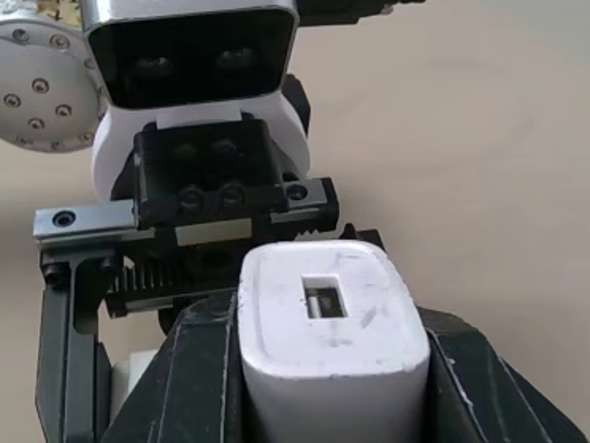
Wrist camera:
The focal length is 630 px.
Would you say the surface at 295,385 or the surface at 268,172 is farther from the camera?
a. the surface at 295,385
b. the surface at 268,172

b

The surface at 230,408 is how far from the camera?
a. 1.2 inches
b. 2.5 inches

b

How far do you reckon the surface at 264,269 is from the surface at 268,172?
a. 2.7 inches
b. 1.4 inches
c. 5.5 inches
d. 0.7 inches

a

